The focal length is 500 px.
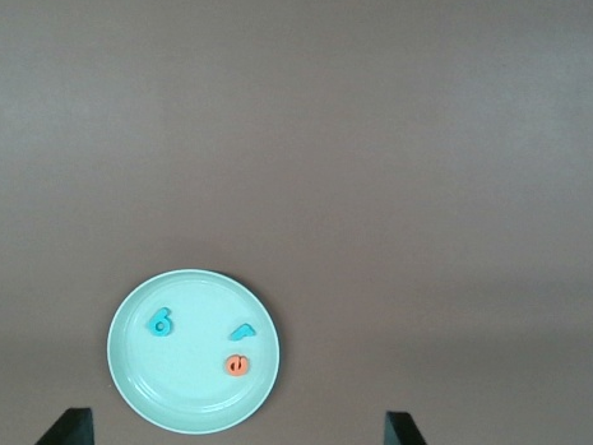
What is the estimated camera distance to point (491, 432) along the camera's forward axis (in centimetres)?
59.6

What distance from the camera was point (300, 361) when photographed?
0.583 metres

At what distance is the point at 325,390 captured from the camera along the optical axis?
1.927 ft

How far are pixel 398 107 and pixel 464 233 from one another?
0.162 meters

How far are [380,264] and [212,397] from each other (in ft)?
0.839

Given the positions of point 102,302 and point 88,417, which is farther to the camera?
point 102,302

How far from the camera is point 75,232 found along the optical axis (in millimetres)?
564

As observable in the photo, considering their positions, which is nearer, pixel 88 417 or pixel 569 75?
pixel 88 417

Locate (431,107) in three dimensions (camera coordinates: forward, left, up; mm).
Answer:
(558, -149, 127)

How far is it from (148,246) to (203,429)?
22.4 cm

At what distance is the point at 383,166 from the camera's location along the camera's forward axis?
56.4 cm

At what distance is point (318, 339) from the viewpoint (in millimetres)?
581

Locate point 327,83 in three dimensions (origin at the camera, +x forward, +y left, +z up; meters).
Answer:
(0.554, -0.033, 0.153)

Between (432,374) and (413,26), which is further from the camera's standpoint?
(432,374)

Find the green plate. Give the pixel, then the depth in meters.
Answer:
[184, 383], 0.579 meters

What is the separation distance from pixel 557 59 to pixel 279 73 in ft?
1.000

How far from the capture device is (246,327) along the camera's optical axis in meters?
0.570

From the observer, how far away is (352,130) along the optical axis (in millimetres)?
559
